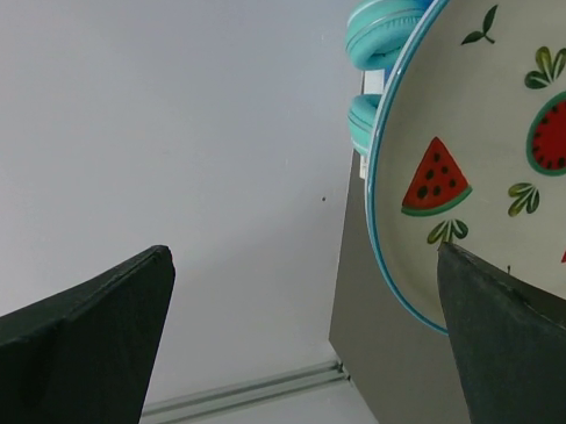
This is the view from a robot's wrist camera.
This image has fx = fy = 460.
How distant is the surface at <85, 106> from the surface at <236, 64>?
A: 0.175 meters
B: 0.085 meters
C: 0.359 meters
Answer: A
From the camera's point of view, which is nearer: the surface at <493, 325> or the surface at <252, 306>?
A: the surface at <252, 306>
B: the surface at <493, 325>
Answer: B
Any idea how far the surface at <493, 325> is from the surface at <252, 306>?
A: 0.425 meters
B: 0.622 meters
C: 0.909 meters
Answer: B
what depth is the surface at <435, 296> at
A: 1.272 meters
B: 0.705 meters
C: 0.390 meters
D: 0.216 meters
Answer: D
the surface at <85, 106> further than 0.86 meters from cam
A: No
B: Yes
Answer: A
Quick one: depth of the surface at <363, 254>?
A: 0.340 meters
B: 1.206 meters
C: 0.640 meters
D: 0.180 meters
Answer: C
